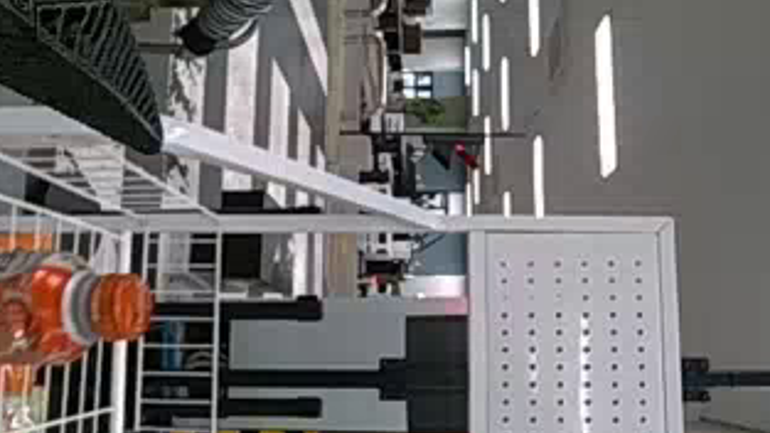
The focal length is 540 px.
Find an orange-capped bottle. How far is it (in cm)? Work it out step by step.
Position in the image: (25, 308)
Endpoints: (41, 252), (41, 362)
Span in pixels = 362 - 252 = 110 px
True span ≈ 6.0 cm
Depth = focal length * true span / span in pixels = 540 * 6.0 / 110 = 29.5 cm
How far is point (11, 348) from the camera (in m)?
0.28
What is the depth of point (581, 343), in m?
0.49
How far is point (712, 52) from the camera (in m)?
2.74
